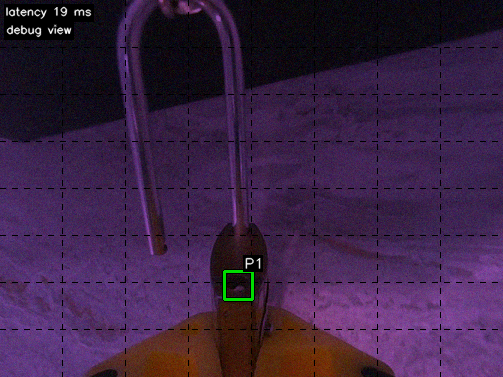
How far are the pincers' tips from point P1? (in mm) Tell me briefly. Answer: The distance from the fingertips to point P1 is 27 millimeters.
